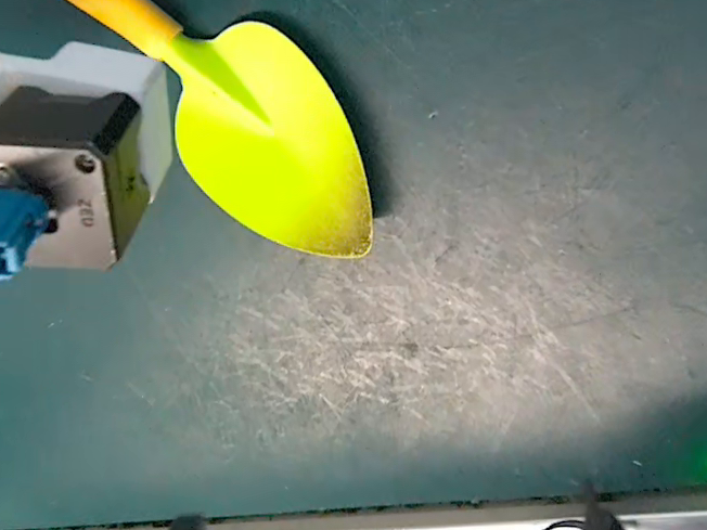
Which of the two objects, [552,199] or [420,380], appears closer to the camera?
[552,199]

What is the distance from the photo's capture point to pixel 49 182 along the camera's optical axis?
160mm

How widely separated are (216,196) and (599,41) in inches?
6.47

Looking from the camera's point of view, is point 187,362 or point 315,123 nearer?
point 315,123

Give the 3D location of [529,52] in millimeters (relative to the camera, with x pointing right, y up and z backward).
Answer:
(65, 74, -258)

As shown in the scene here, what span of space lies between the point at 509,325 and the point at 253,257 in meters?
0.11

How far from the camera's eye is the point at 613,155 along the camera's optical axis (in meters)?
0.26

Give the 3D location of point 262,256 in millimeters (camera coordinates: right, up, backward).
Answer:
(-38, 6, -317)

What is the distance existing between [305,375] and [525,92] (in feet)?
0.48

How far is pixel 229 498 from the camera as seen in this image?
14.09 inches

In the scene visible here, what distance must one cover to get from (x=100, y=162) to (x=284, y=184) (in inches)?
5.78

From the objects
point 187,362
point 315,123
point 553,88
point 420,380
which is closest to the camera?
point 553,88

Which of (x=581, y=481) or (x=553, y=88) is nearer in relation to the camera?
(x=553, y=88)

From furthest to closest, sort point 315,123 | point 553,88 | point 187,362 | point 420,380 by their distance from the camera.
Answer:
point 187,362 → point 420,380 → point 315,123 → point 553,88

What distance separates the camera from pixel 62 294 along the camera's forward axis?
0.36 m

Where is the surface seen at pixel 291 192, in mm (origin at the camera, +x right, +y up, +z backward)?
(-25, 30, -299)

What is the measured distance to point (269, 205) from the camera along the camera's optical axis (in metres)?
0.30

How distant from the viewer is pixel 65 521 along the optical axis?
395mm

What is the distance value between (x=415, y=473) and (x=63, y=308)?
180 mm

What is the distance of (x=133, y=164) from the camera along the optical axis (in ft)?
0.55

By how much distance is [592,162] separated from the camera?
0.862 feet

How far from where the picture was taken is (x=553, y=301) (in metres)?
0.28

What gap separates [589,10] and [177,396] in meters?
0.24
